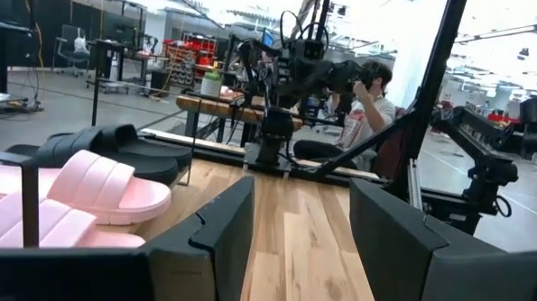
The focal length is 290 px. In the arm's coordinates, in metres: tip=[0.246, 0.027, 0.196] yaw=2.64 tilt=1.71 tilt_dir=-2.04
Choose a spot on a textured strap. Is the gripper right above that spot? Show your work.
Textured strap: pixel (92, 180)
Where the gripper would land: below the picture
Offset right in the picture ≈ -0.213 m
Offset up in the picture ≈ 0.221 m
Picture right, in the arm's axes = (cos(yaw), sin(yaw)) = (cos(2.64), sin(2.64)) = (-0.877, 0.481)
Picture up, in the arm's axes = (-sin(yaw), cos(yaw)) = (-0.481, -0.877)
Move = offset right × picture right + offset up × picture up = -0.213 × (-0.877, 0.481) + 0.221 × (-0.481, -0.877) = (0.081, -0.296) m
Target = tip + move = (0.246, 0.027) + (0.081, -0.296) = (0.327, -0.269) m
Distance to move = √(0.081² + (-0.296)²) = 0.307 m
Lined up (within 0.02 m)? 0.307 ≥ 0.02, so no
